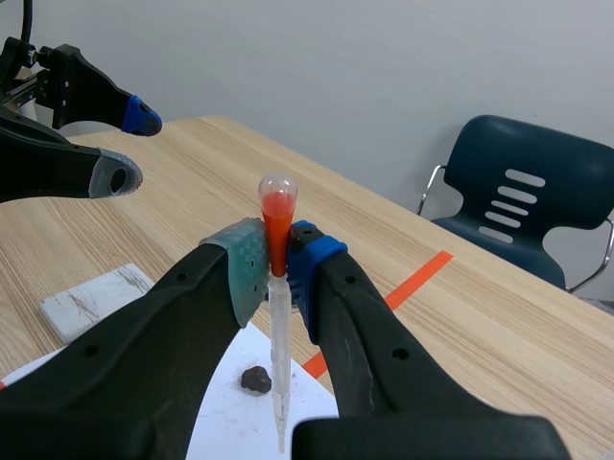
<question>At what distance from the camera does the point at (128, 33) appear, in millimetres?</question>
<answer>Looks like 1084 millimetres.</answer>
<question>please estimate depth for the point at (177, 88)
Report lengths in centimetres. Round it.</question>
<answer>117 centimetres.</answer>
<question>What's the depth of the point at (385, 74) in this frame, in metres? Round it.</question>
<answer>1.09 metres from the camera.</answer>
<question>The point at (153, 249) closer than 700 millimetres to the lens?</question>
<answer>Yes.</answer>
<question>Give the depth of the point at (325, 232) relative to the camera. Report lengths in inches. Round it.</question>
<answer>Estimated at 23 inches.</answer>
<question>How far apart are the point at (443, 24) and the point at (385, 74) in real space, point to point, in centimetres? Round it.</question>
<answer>The distance is about 20 centimetres.</answer>
